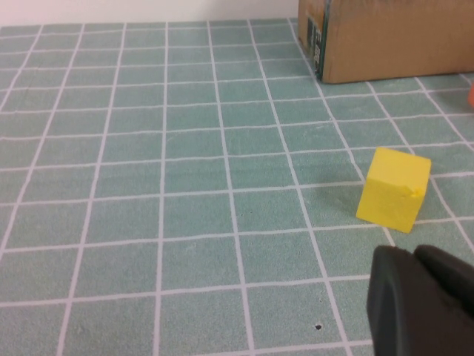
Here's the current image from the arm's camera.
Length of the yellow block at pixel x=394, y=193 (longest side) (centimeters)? 4.9 centimeters
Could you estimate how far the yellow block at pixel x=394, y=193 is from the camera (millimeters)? 274 millimeters
